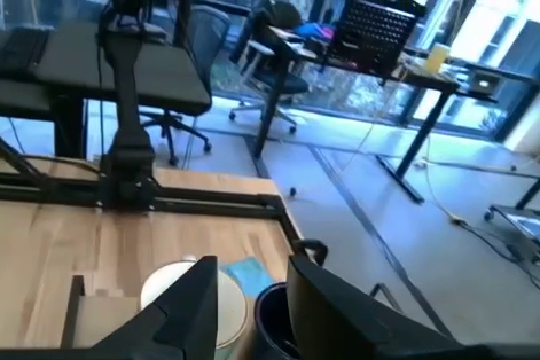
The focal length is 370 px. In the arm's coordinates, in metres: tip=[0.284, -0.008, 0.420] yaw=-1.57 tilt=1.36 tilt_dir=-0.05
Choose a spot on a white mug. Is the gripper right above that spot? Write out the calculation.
White mug: pixel (232, 307)
Where the gripper would land: below the image
Error right in the image ≈ 0.036 m
Error up in the image ≈ 0.138 m
Image right, in the arm's axes = (cos(yaw), sin(yaw)) = (cos(-1.57), sin(-1.57)) = (0.001, -1.000)
Image up, in the arm's axes = (-sin(yaw), cos(yaw)) = (1.000, 0.001)
Move = error right * image right + error up * image up = 0.036 * (0.001, -1.000) + 0.138 * (1.000, 0.001) = (0.138, -0.036) m
New position = tip + move = (0.284, -0.008) + (0.138, -0.036) = (0.422, -0.044) m
Distance to move = sqrt(0.138^2 + (-0.036)^2) = 0.143 m
Lined up (within 0.02 m)? 0.143 >= 0.02, so no
